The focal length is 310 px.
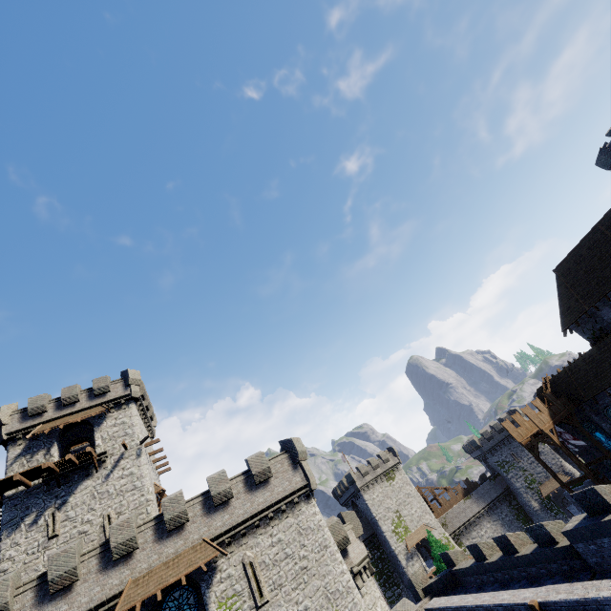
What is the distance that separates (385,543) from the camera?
4938 centimetres

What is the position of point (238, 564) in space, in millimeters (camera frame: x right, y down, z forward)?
(-4248, 16359, 19281)

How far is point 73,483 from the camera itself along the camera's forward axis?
25203 mm

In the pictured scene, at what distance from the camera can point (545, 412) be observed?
29438 millimetres

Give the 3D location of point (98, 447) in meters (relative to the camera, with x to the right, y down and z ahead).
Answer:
(-18.40, 12.62, 27.20)

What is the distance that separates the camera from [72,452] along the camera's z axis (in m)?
33.6

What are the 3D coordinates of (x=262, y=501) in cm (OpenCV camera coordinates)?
(-306, 1384, 2155)

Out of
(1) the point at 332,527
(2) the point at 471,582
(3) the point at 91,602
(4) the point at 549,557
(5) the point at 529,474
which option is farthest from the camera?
(5) the point at 529,474

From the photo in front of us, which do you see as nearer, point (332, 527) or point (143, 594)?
point (143, 594)

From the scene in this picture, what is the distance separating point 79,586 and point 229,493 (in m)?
8.90

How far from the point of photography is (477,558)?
1991 cm

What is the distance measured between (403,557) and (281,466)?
39.9 meters

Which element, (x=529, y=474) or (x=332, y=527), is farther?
(x=529, y=474)

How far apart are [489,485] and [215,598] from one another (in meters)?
57.3

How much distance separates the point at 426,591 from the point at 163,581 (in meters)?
18.5

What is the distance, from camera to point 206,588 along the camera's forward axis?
18156 mm

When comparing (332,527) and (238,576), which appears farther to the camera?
(332,527)

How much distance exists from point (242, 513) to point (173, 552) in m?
4.51

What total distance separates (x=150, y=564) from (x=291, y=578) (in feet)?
28.3

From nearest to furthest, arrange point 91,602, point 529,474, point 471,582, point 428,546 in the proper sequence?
1. point 91,602
2. point 471,582
3. point 428,546
4. point 529,474

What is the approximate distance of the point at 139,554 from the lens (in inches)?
730

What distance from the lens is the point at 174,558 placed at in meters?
18.6

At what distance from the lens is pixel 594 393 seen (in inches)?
1163
